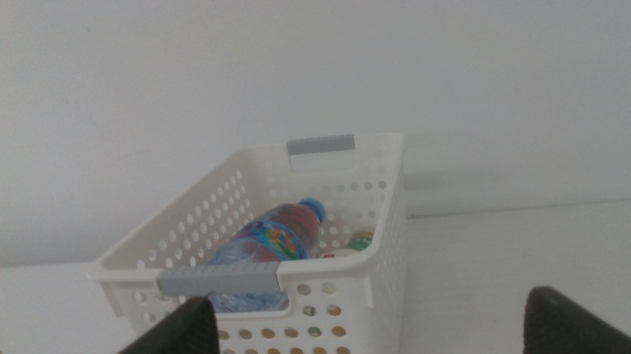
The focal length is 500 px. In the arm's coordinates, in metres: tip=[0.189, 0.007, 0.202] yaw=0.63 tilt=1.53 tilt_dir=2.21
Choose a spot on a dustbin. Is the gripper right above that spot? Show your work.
Dustbin: pixel (333, 322)
Spot straight below the gripper: below the picture
Offset right in the picture ≈ -0.027 m
Offset up in the picture ≈ 0.141 m
Picture right, in the arm's axes = (cos(yaw), sin(yaw)) = (cos(0.63), sin(0.63)) = (0.808, 0.589)
Picture up, in the arm's axes = (-sin(yaw), cos(yaw)) = (-0.589, 0.808)
Move = offset right × picture right + offset up × picture up = -0.027 × (0.808, 0.589) + 0.141 × (-0.589, 0.808) = (-0.105, 0.098) m
Target = tip + move = (0.189, 0.007) + (-0.105, 0.098) = (0.084, 0.105) m
Distance to move = √((-0.105)² + 0.098²) = 0.144 m
Lined up (within 0.02 m)? 0.144 ≥ 0.02, so no
